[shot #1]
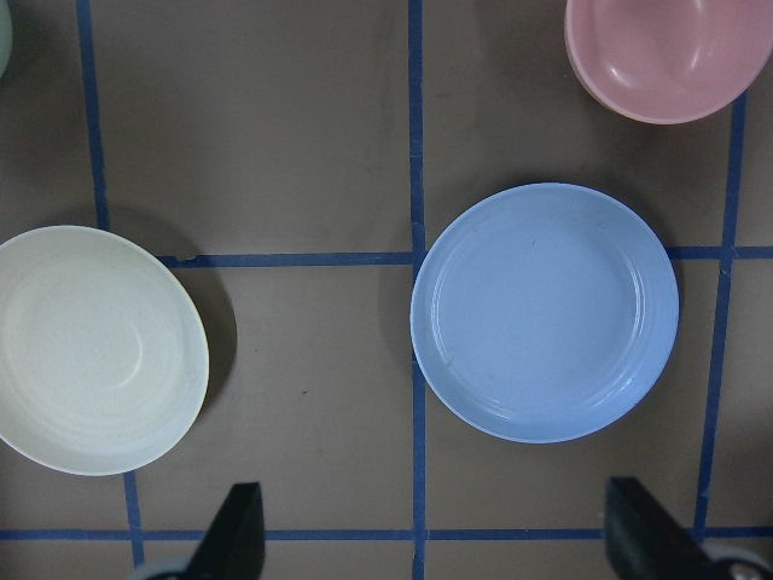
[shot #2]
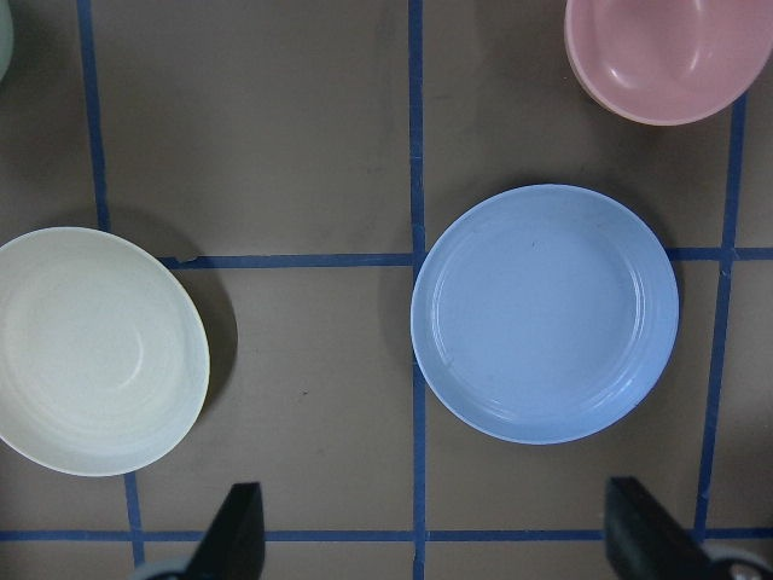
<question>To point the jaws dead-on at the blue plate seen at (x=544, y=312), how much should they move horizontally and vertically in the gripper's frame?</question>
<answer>Right: 4.3 inches, up: 0.5 inches</answer>
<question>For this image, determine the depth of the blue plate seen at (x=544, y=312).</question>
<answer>17.5 inches</answer>
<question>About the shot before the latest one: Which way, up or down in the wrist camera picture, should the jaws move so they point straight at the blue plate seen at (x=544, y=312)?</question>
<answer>Up</answer>
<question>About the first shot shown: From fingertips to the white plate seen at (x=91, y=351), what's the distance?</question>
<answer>15.3 inches</answer>
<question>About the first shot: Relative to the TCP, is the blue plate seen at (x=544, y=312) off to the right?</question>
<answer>Yes</answer>
